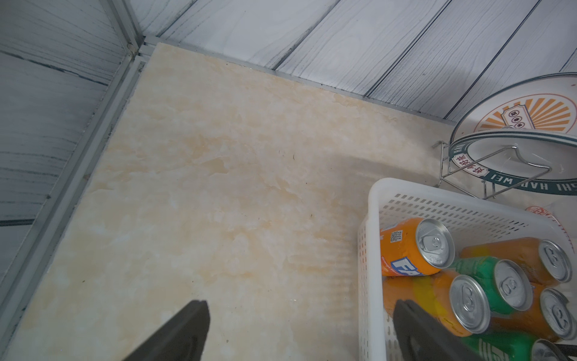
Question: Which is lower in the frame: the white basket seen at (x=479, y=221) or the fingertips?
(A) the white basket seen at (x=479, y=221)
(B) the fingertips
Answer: (B) the fingertips

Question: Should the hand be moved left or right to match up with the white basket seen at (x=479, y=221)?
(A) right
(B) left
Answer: (A) right

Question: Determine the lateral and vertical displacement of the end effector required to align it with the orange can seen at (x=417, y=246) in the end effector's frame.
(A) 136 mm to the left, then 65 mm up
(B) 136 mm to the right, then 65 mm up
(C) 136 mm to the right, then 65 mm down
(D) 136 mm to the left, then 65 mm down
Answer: (C) 136 mm to the right, then 65 mm down

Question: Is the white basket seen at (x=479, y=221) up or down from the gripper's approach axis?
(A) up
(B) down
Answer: (B) down

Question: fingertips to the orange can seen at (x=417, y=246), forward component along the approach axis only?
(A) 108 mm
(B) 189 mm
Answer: (A) 108 mm

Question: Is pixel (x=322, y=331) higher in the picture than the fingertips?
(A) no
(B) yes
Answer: (A) no

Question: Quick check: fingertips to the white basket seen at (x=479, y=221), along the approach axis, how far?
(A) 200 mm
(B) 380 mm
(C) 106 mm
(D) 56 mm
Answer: (A) 200 mm

